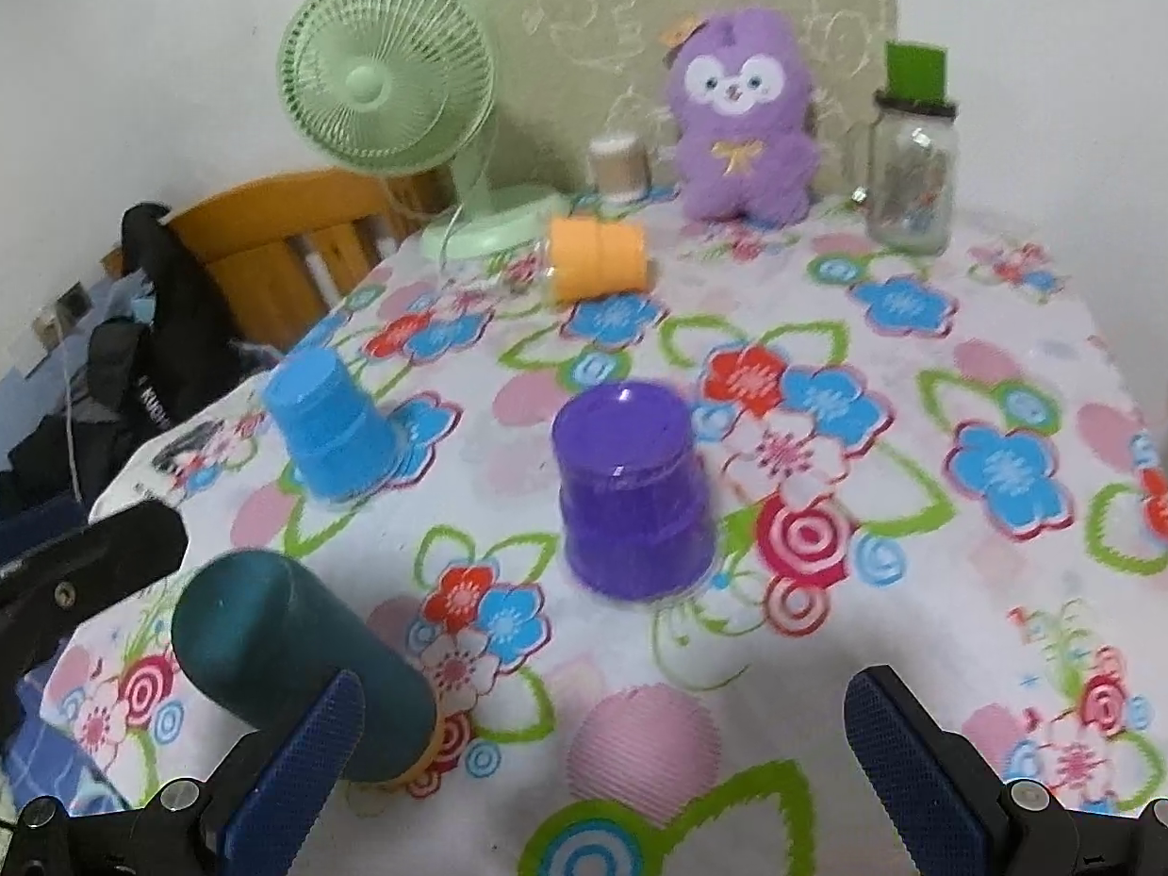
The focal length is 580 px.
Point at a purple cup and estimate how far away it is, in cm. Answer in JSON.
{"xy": [635, 504], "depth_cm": 21.1}
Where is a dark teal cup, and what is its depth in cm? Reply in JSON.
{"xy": [264, 636], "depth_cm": 14.6}
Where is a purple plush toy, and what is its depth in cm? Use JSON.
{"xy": [740, 78], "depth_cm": 41.2}
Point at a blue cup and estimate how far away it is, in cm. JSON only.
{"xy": [348, 449], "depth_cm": 31.2}
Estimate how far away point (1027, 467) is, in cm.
26.0
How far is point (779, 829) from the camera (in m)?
0.18
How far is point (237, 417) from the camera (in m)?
0.44
